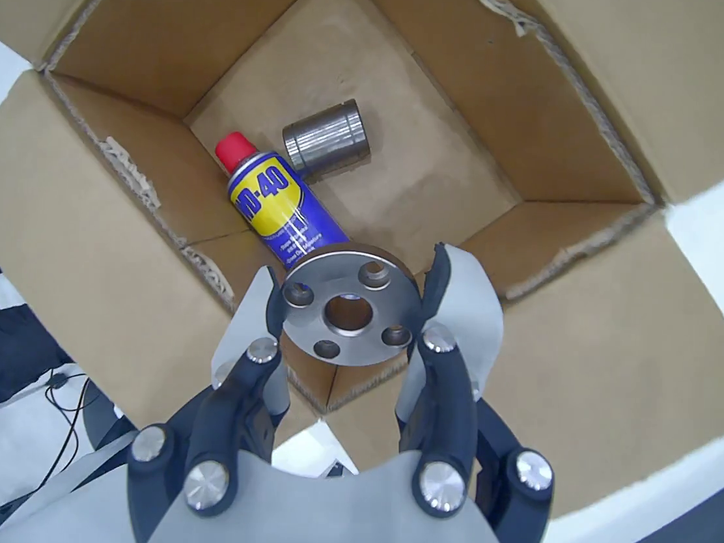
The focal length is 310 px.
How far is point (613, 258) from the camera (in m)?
0.16
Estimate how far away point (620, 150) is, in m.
0.15
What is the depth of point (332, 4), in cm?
28.4
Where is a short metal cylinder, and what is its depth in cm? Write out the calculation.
Pixel: (327, 141)
Edges: (287, 160), (364, 128)
Span in the image = √((364 − 287)² + (160 − 128)²) = 83 px
Physical span ≈ 7.3 cm
Depth = focal length × physical span ÷ span in the image = 310 × 7.3 ÷ 83 = 27.3 cm
